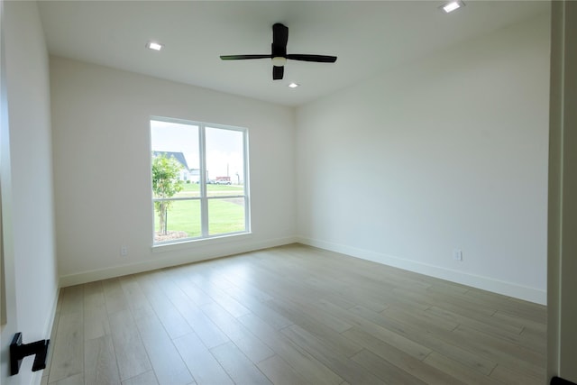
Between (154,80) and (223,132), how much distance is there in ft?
4.38

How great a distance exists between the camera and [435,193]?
355cm

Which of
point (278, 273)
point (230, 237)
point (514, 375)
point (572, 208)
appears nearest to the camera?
point (572, 208)

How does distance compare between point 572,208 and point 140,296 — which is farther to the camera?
point 140,296

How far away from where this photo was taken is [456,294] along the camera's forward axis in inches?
119

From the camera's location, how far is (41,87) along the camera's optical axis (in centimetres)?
261

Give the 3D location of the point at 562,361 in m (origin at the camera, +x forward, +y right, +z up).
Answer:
(0.44, 0.44, -0.27)

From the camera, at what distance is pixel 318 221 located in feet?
17.4

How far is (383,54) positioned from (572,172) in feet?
11.9

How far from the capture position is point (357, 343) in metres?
2.14

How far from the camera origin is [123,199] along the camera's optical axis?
150 inches

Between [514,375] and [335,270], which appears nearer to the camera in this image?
[514,375]

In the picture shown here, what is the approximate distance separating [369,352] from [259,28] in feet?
10.5

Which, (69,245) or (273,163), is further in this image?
(273,163)

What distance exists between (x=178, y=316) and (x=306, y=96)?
4.08 metres

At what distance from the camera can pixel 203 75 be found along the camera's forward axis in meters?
4.00

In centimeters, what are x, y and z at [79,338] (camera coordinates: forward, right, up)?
(227, -175, -123)

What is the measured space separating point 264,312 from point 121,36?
3.32 metres

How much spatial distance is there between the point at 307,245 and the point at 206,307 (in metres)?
2.98

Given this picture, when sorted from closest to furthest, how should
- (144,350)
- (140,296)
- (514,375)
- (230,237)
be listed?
(514,375)
(144,350)
(140,296)
(230,237)

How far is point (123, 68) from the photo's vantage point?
3742mm

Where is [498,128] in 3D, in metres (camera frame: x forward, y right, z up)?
(3.00, 2.33, 0.71)

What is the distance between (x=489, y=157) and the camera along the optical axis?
10.1 feet
